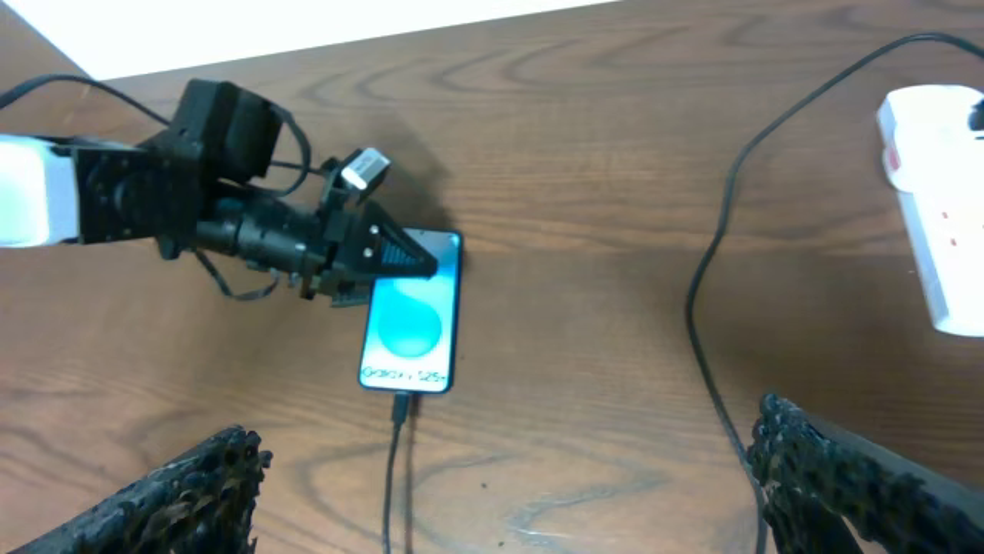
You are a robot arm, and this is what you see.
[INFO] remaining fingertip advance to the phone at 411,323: 0.317 meters
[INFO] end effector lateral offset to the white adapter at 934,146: right: 0.308 meters
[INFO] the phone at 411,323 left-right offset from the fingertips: left: 0.070 meters
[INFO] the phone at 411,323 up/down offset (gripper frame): down: 0.156 meters
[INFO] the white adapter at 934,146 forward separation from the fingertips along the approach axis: 0.279 meters
